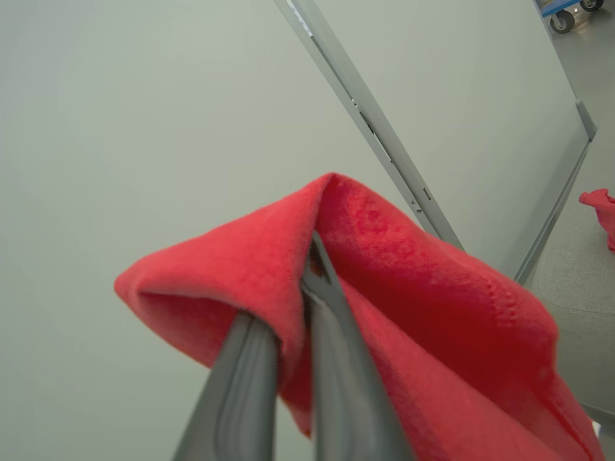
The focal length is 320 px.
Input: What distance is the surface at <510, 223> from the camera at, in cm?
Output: ~89 centimeters.
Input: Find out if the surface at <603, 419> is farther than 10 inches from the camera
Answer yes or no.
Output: Yes.
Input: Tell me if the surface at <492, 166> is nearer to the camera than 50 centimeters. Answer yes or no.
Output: No.
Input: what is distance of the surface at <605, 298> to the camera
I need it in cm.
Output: ~46 centimeters.
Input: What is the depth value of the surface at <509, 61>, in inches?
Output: ~36 inches.
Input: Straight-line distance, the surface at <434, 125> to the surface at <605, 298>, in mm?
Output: ~470 millimeters.
